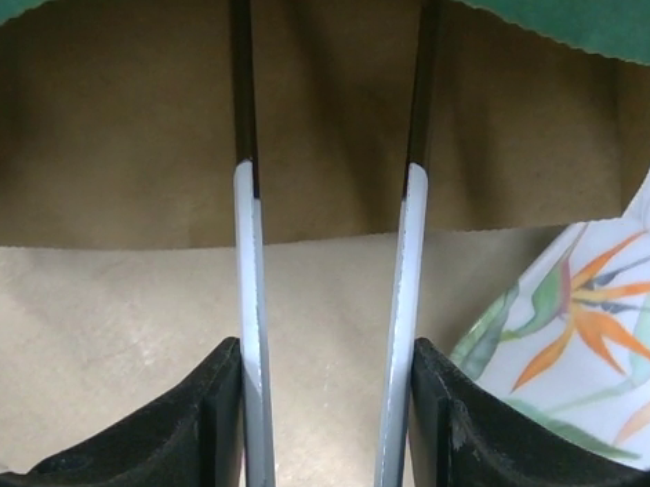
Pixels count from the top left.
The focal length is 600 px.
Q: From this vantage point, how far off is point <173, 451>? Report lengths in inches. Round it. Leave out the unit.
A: 3
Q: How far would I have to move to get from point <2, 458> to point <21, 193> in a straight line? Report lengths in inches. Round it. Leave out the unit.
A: 5
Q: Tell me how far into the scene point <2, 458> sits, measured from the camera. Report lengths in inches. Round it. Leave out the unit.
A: 10
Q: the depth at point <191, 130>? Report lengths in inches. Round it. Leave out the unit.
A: 9
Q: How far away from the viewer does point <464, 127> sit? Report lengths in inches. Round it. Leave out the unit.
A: 8
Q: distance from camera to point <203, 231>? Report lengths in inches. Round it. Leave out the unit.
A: 9
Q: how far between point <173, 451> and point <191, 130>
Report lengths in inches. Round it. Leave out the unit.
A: 6
